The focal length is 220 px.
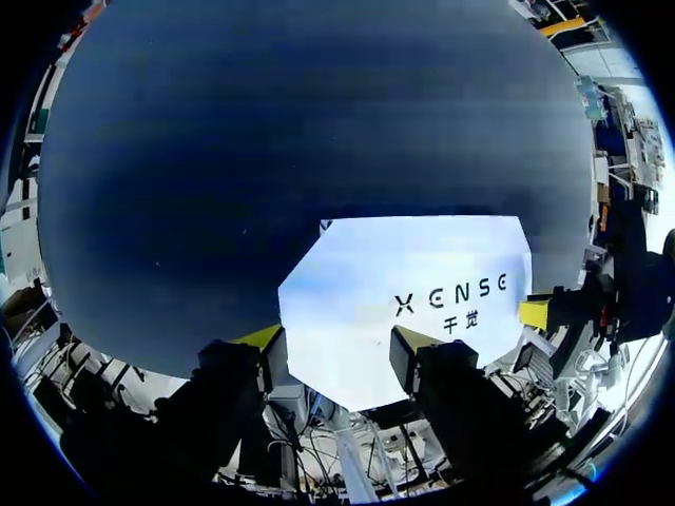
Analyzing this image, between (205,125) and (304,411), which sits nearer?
(205,125)

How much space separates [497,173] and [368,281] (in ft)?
0.658

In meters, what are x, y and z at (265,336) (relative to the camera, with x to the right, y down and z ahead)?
(-0.035, 0.042, 0.096)

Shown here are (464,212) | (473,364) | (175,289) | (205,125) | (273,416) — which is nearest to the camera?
(473,364)

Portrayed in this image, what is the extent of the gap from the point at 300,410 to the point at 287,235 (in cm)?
99.8

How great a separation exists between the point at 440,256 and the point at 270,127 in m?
0.167

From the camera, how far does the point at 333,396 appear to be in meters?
0.145

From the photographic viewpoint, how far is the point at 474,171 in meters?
0.193

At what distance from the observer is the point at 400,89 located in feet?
0.528

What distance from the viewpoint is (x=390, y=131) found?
0.170 m

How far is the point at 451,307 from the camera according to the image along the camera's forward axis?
0.157m

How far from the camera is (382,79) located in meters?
0.156

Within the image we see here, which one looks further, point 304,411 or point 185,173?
point 304,411

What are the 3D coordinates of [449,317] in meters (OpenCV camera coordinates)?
(0.088, 0.056, 0.156)

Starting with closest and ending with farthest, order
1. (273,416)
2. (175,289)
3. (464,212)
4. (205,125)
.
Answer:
(205,125) → (175,289) → (464,212) → (273,416)

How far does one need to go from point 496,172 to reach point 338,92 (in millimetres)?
190

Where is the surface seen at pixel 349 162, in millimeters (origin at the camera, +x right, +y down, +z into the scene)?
(8, -69, 172)

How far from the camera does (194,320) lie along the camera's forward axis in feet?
0.596

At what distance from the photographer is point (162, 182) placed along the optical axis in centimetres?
14.6

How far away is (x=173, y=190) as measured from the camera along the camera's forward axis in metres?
0.150

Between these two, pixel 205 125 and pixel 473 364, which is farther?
pixel 205 125

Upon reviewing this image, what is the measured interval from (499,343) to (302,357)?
0.182 m

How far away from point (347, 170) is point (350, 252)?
71 mm
